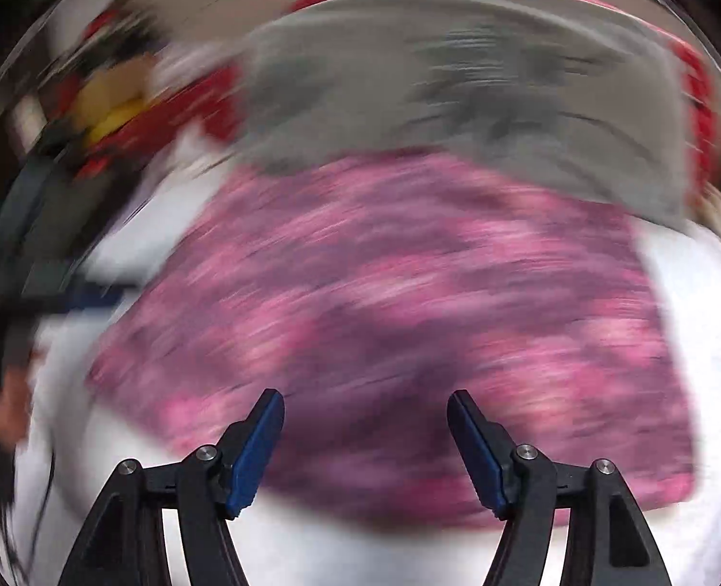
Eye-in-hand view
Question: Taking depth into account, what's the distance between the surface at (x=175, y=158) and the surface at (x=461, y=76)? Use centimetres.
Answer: ~57.7 centimeters

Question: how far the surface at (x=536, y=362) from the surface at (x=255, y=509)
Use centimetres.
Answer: ~15.0 centimeters

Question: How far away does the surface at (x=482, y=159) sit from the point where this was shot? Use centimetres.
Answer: ~23.8 centimeters

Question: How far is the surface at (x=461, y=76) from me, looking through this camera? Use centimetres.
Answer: ~21.0 centimeters

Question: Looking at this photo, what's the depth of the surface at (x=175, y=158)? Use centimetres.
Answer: ~49.7 centimeters

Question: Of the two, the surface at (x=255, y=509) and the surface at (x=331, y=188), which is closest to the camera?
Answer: the surface at (x=255, y=509)

